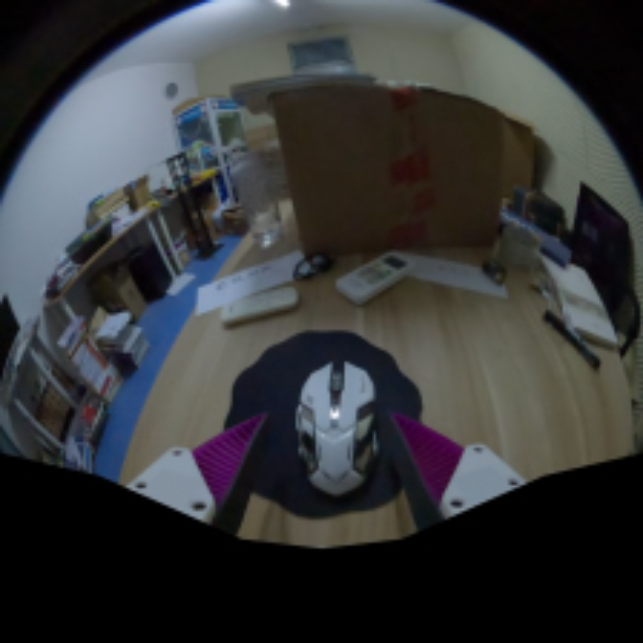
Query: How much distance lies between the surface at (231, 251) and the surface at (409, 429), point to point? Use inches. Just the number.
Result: 95.0
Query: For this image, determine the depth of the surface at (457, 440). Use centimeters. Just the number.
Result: 19.1
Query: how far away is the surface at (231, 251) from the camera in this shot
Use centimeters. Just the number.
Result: 223.4
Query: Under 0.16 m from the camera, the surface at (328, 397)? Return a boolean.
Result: false
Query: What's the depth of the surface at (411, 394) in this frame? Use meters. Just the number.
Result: 0.237
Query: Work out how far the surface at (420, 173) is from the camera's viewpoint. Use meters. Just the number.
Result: 0.337
